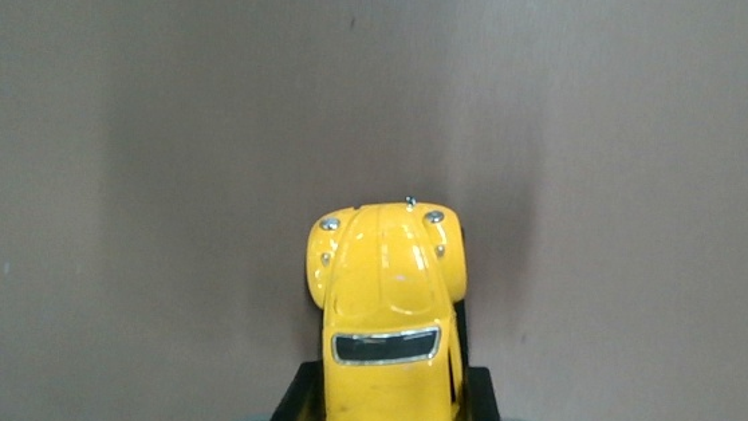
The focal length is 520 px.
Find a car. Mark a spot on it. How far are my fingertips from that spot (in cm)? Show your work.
Where the fingertips would meet: at (398, 394), depth: about 16.4 cm
Car: at (390, 353), depth: about 13.1 cm
Ahead = object depth - fingertip depth = 13.1 - 16.4 = -3.3 cm
Right of the fingertips: about 0.0 cm
Down from the fingertips: about -2.2 cm
Distance = sqrt(ahead^2 + right^2 + down^2) = sqrt((-3.3)^2 + 0.0^2 + (-2.2)^2) = 4.0 cm
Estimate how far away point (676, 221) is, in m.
0.17
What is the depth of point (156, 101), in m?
0.17
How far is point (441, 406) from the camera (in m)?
0.14
